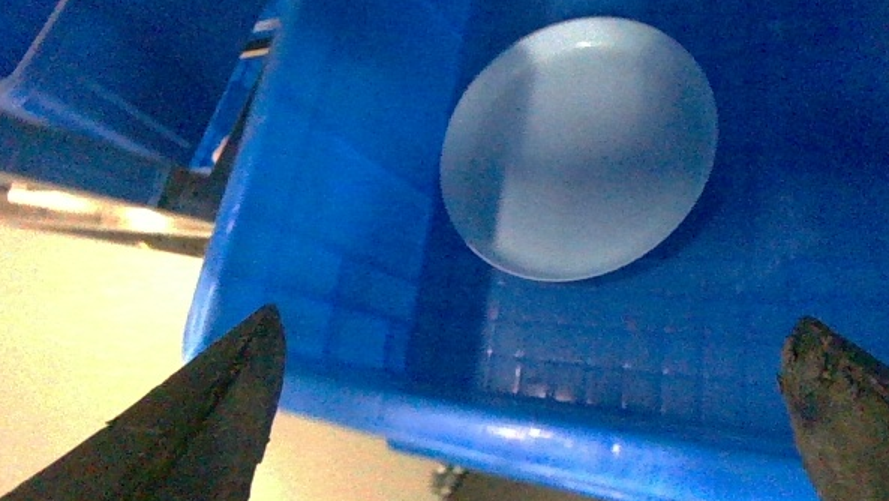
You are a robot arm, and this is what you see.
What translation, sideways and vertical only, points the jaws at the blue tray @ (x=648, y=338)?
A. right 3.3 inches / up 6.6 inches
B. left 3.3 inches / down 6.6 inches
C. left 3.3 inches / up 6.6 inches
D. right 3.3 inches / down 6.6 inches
D
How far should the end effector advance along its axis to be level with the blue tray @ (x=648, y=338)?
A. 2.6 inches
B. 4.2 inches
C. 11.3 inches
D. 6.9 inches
D
